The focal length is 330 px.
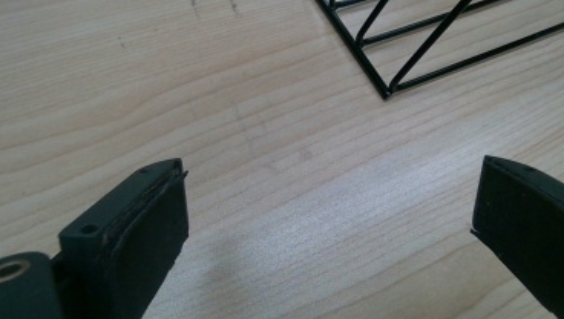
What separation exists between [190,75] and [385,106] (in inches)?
3.82

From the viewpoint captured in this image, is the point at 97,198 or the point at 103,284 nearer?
the point at 103,284

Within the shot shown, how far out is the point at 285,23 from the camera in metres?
0.182

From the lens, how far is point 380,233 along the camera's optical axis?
0.133m

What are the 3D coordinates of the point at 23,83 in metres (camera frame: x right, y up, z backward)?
(-0.127, 0.037, -0.167)

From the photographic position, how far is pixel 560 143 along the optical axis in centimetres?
14.8

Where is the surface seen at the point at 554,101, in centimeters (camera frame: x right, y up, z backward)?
(13.5, 2.8, -15.7)

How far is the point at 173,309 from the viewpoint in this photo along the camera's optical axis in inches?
4.85

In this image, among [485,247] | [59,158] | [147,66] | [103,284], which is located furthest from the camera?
[147,66]

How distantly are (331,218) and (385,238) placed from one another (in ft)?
0.074

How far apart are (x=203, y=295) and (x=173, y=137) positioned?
0.070m

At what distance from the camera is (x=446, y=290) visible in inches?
4.84

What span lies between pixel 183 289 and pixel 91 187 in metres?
0.060

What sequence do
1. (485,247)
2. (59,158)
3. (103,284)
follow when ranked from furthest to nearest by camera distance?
(59,158), (485,247), (103,284)

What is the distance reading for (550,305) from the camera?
0.201 ft

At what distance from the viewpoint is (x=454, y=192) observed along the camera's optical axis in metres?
0.139

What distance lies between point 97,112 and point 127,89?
1.8 centimetres

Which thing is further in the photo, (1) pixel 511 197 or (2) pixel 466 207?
(2) pixel 466 207

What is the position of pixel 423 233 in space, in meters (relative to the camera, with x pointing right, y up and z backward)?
(0.057, -0.030, -0.132)

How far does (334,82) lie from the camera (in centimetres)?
16.4

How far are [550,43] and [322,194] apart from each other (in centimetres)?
15.6

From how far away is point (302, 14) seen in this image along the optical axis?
18.5 centimetres
